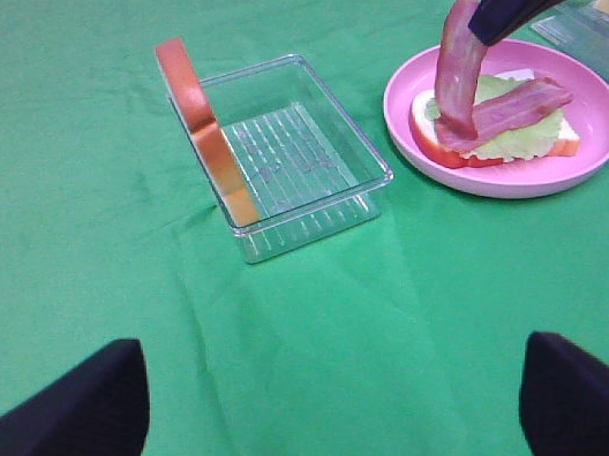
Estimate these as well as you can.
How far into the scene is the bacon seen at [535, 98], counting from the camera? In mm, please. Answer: The depth is 505 mm.
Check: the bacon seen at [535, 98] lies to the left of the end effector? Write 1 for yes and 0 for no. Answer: 0
